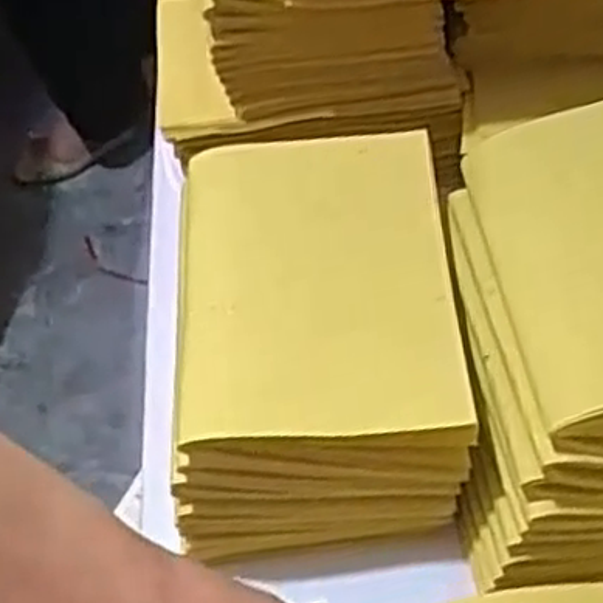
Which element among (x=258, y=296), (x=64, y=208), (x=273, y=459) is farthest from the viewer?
(x=64, y=208)

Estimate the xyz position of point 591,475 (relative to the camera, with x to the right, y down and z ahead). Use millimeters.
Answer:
(109, 65, 392)

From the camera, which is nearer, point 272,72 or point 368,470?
point 368,470

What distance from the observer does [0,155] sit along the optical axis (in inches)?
85.95

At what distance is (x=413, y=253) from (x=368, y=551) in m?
0.151

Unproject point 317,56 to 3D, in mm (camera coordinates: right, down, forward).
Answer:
(8, -126, 537)

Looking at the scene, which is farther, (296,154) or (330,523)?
(296,154)

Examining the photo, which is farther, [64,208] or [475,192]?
[64,208]

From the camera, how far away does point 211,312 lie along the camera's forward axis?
55.2cm

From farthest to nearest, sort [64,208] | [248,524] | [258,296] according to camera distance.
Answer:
1. [64,208]
2. [258,296]
3. [248,524]

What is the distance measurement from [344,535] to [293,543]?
0.075 ft

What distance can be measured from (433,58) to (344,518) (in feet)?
0.801

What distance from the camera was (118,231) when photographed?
6.338 ft

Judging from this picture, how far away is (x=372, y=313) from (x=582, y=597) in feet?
0.657

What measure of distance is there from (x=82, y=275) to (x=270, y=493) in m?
1.543

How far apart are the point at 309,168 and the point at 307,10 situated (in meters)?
0.078

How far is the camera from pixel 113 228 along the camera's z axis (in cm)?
193.6

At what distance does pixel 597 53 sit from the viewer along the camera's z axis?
57.1 centimetres

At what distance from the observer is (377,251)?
533 millimetres

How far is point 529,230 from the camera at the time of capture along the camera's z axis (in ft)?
1.510

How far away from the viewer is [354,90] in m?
0.558

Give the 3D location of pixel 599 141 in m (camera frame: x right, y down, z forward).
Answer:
(0.134, -0.072, 0.465)

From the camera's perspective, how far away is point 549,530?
0.414 m
